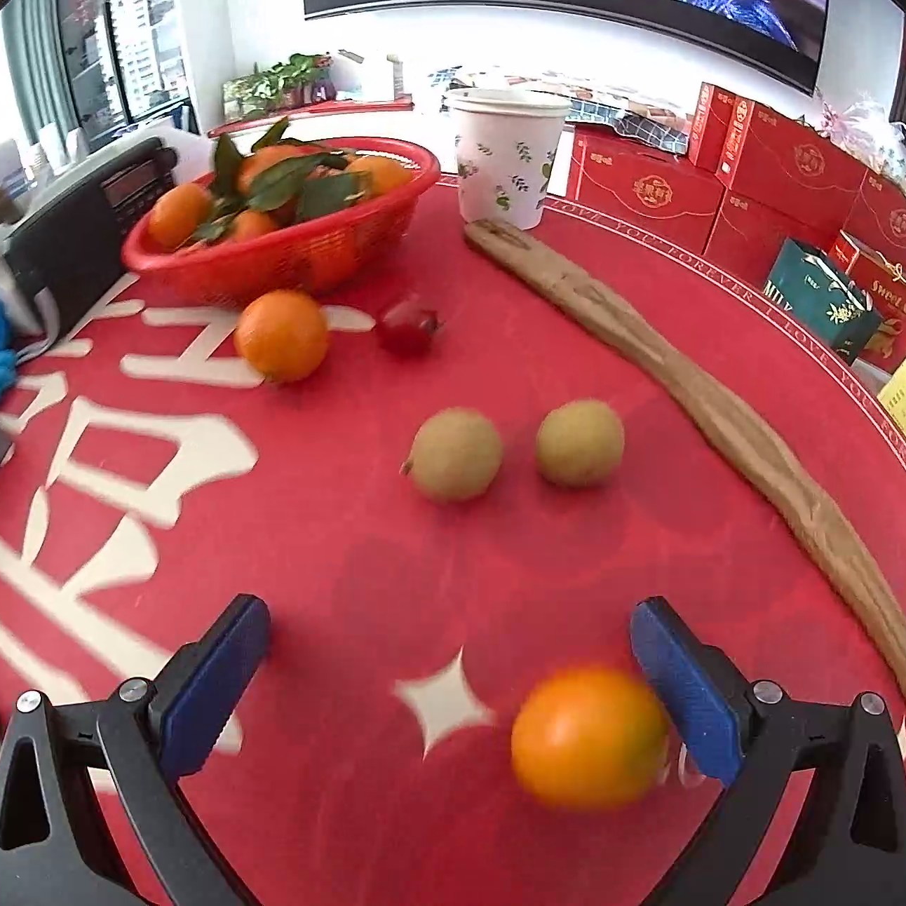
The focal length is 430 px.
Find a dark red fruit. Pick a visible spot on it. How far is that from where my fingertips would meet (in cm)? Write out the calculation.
Where the fingertips would meet: at (451, 593), depth ≈ 12.9 cm
Dark red fruit: at (407, 328), depth ≈ 15.4 cm
Forward = object depth − fingertip depth = 15.4 − 12.9 = 2.5 cm
Right of the fingertips ≈ -1.6 cm
Down from the fingertips ≈ -9.1 cm
Total distance = √(forward² + right² + down²) = √(2.5² + (-1.6)² + (-9.1)²) = 9.6 cm
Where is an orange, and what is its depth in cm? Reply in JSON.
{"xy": [590, 733], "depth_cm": 7.2}
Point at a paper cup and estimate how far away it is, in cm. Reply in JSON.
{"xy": [508, 132], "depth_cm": 17.1}
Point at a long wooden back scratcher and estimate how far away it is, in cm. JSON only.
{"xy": [726, 420], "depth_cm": 14.1}
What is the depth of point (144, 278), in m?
0.223
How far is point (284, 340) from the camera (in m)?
0.136
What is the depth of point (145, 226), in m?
0.161
